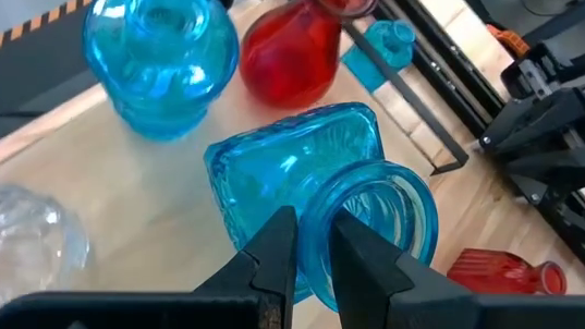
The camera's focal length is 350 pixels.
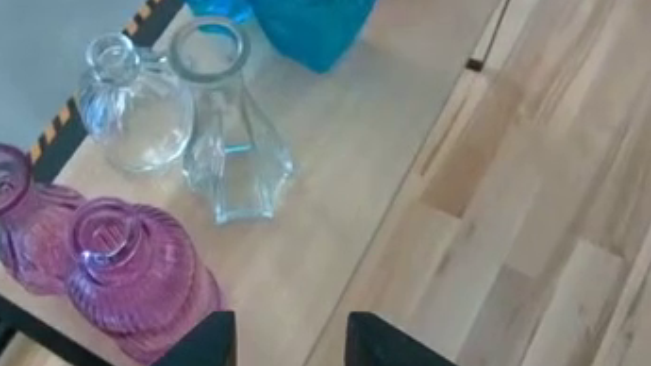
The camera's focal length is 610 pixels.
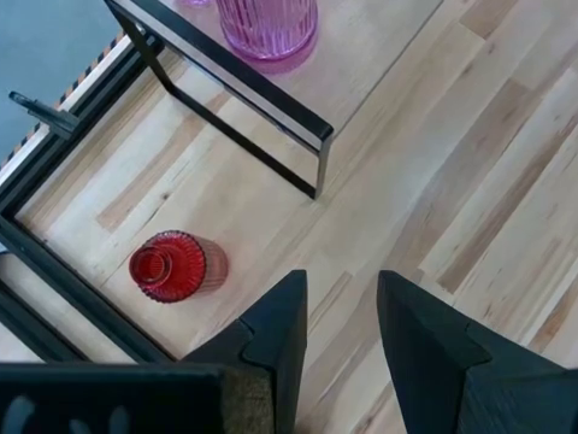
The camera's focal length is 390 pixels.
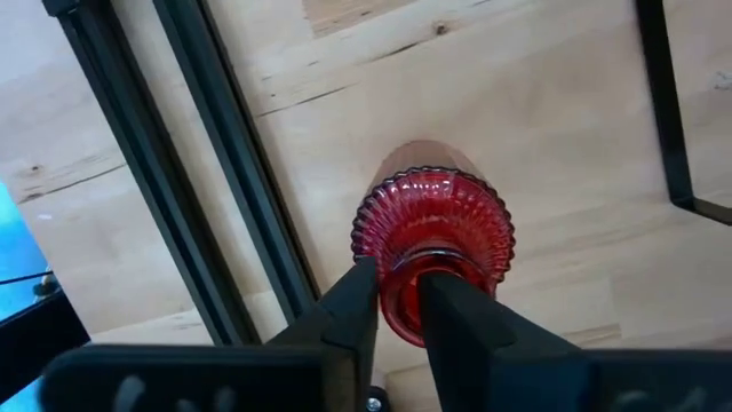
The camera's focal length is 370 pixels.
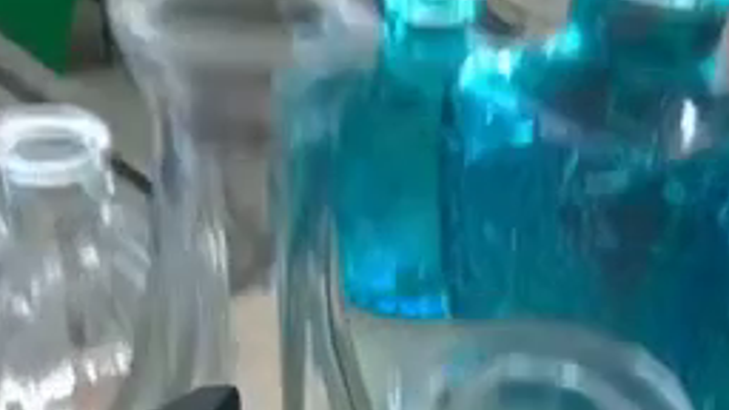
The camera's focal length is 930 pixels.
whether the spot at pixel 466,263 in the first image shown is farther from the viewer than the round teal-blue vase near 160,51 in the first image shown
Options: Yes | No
Yes

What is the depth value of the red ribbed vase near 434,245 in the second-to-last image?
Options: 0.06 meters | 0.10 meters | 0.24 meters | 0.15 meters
0.10 meters

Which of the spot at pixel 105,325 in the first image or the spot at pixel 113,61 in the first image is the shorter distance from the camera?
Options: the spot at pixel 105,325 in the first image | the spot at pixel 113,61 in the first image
the spot at pixel 105,325 in the first image

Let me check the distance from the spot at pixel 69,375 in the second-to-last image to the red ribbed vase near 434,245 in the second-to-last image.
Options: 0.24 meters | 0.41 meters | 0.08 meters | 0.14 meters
0.08 meters

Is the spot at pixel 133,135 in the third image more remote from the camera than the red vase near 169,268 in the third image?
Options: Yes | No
Yes

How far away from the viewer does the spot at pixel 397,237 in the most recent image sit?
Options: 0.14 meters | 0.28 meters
0.28 meters

